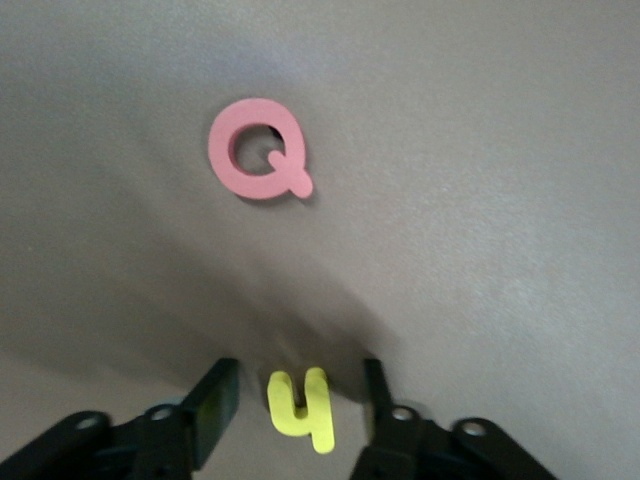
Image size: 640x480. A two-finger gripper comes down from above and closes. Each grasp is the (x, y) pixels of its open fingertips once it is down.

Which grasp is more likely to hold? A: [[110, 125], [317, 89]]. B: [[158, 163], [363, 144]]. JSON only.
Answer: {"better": "B", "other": "slips"}

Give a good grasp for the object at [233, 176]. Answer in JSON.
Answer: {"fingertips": [[245, 226], [283, 69]]}

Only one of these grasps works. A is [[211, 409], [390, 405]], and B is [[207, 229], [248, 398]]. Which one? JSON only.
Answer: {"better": "A", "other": "misses"}

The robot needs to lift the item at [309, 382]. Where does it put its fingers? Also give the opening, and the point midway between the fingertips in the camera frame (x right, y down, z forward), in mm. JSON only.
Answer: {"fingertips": [[243, 409], [358, 403]], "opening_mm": 46, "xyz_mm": [-9, 64, 153]}

